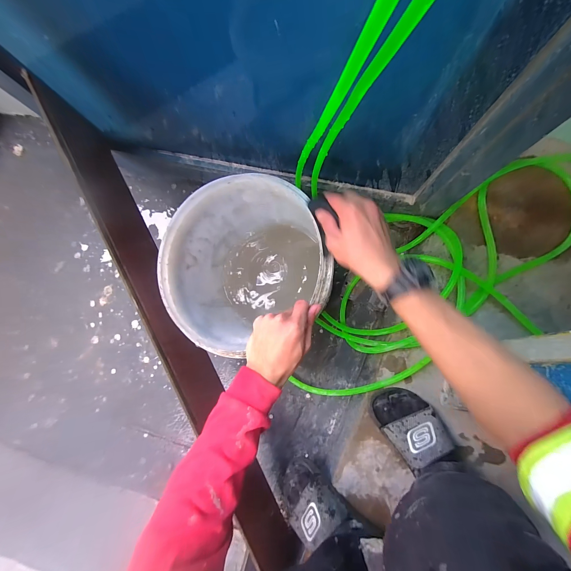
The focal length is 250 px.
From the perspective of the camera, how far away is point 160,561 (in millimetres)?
221

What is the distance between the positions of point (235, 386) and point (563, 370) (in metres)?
0.402

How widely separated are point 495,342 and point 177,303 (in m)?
0.438

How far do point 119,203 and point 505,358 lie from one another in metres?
0.666

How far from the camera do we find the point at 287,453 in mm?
636

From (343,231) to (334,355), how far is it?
0.401 meters

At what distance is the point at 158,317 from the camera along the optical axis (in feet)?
1.511

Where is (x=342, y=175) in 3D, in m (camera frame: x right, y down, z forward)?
(0.119, -0.229, 0.529)

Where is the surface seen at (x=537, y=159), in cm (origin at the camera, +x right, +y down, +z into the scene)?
(51.8, -26.0, 52.4)

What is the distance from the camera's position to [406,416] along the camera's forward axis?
479 millimetres

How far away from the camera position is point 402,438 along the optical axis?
46.5cm

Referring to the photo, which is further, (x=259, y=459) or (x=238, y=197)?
(x=259, y=459)

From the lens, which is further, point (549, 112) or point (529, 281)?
point (529, 281)

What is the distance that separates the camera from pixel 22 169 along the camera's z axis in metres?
0.821

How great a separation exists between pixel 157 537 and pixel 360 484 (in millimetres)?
420

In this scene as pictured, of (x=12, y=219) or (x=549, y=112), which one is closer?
(x=549, y=112)

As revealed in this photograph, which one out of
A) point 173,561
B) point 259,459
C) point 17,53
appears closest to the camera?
point 173,561

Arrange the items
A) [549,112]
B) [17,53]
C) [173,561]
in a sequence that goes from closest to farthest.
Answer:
1. [173,561]
2. [549,112]
3. [17,53]

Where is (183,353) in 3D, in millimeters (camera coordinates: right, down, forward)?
(-204, 135, 508)

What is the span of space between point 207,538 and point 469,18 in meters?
0.539

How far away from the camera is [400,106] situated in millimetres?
335

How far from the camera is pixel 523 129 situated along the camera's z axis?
299 millimetres

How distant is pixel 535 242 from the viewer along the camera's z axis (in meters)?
0.517
